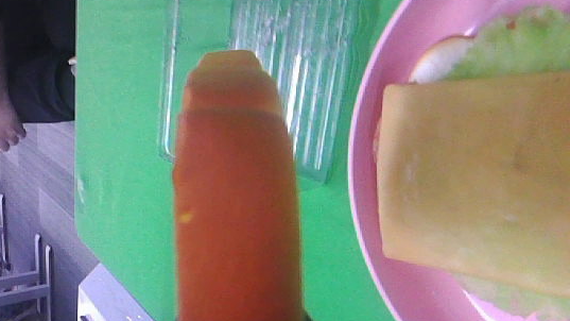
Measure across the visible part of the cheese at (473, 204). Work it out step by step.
Real span ≈ 7.9 cm
Endpoints: (473, 80), (473, 274)
Span in the image = 274 - 80 = 194 px
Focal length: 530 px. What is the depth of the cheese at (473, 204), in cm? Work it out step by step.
Distance from the camera = focal length · real span / span in the image = 530 · 7.9 / 194 = 21.6 cm
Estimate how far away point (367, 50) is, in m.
0.29
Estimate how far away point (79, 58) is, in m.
0.63
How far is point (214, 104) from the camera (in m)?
0.08
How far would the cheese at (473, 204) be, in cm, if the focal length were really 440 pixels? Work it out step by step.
Distance from the camera = focal length · real span / span in the image = 440 · 7.9 / 194 = 17.9 cm
